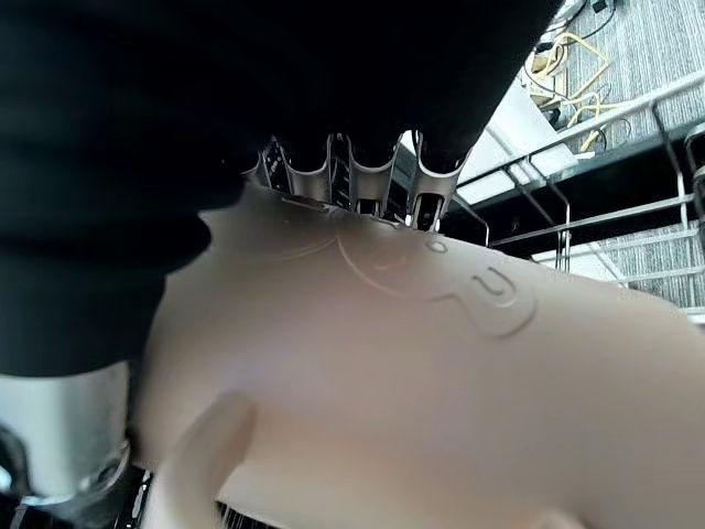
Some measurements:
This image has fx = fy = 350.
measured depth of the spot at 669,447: 7cm.
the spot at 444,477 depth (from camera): 7cm.
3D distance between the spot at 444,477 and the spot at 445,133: 7cm.
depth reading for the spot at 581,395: 7cm.
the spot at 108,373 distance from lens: 6cm.
